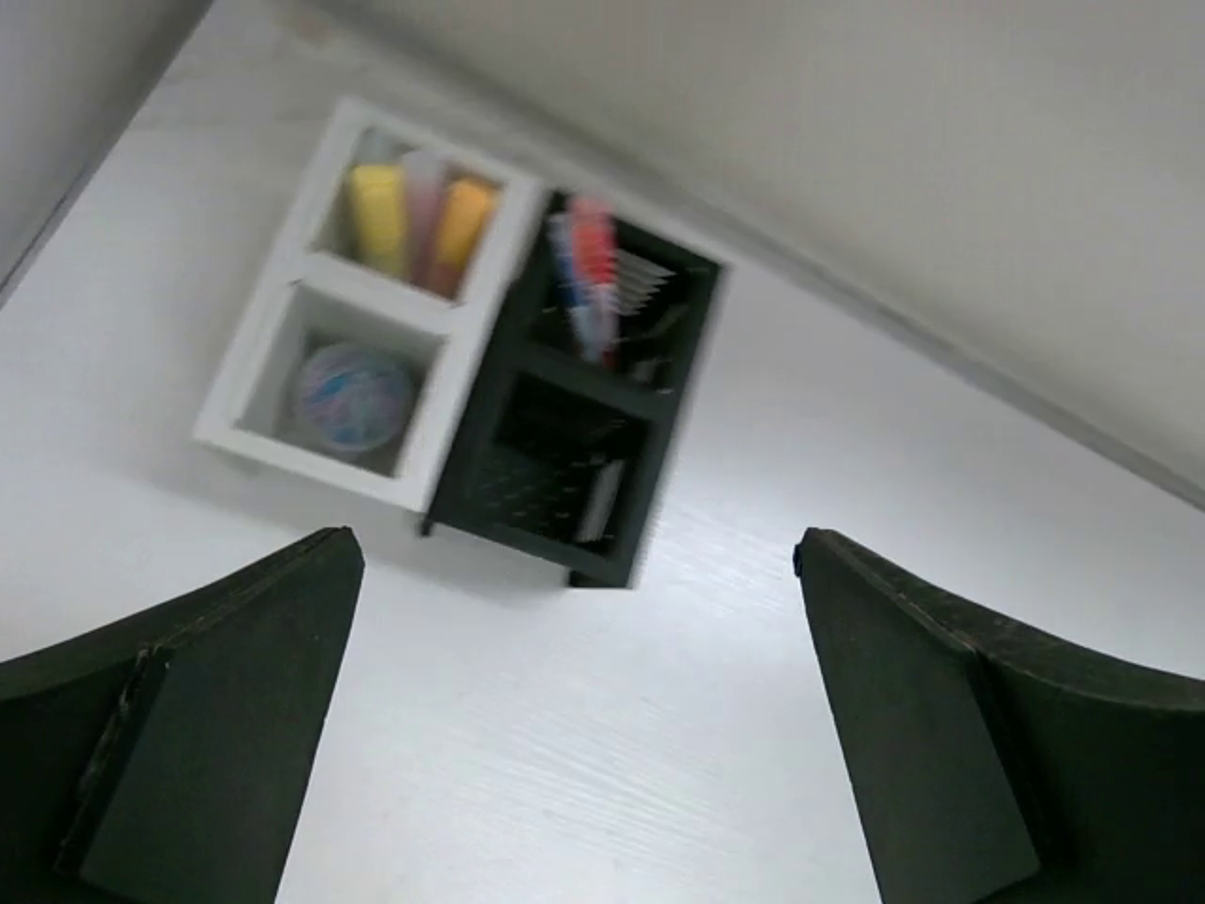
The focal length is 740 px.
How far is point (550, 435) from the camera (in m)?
0.453
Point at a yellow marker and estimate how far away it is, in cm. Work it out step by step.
Position in the image: (373, 183)
Endpoints: (353, 222), (406, 220)
Size in the image = √((406 - 353)² + (222 - 220)²) = 53 px
True size ≈ 2.6 cm
Distance from the camera = focal length · true size / size in the image = 740 · 2.6 / 53 = 36.3 cm
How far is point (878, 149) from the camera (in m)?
0.465
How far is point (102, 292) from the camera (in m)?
0.439
